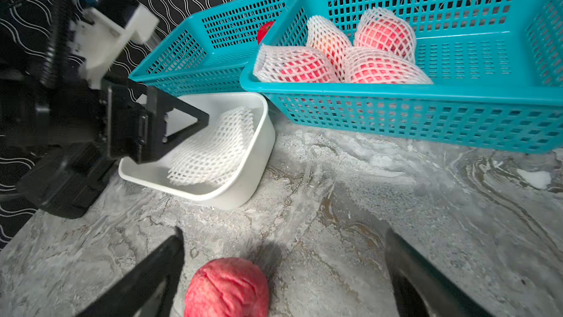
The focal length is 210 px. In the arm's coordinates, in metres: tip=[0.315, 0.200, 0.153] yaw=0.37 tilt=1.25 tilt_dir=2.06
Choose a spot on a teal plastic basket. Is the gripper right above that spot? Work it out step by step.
Teal plastic basket: pixel (496, 7)
Going straight down, the gripper lands at: (337, 296)
Gap right in the image ≈ 0.278 m
Gap up in the image ≈ 0.289 m
Image right, in the arm's axes = (cos(yaw), sin(yaw)) = (cos(0.37), sin(0.37)) = (0.932, 0.362)
Image up, in the arm's axes = (-sin(yaw), cos(yaw)) = (-0.362, 0.932)
Move = gap right · image right + gap up · image up = 0.278 · (0.932, 0.362) + 0.289 · (-0.362, 0.932) = (0.154, 0.370) m
New position = tip + move = (0.315, 0.200) + (0.154, 0.370) = (0.469, 0.570) m
Distance to move = √(0.154² + 0.370²) = 0.401 m
Lined up (within 0.02 m)? 0.401 ≥ 0.02, so no
